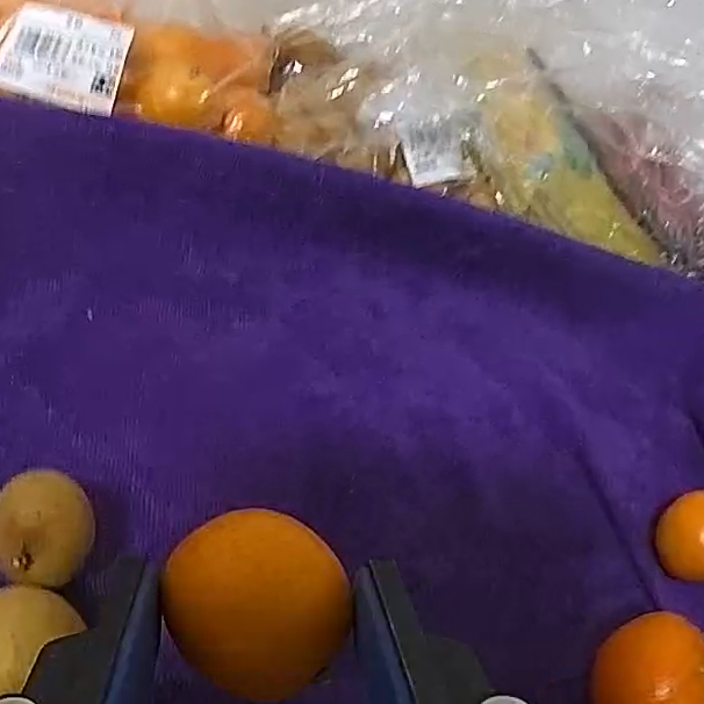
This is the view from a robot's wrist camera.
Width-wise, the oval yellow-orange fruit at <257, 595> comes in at 3 cm.
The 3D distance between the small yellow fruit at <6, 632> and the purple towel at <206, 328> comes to 12 cm.
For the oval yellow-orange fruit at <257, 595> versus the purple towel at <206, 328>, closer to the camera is the oval yellow-orange fruit.
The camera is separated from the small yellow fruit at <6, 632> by 12 cm.
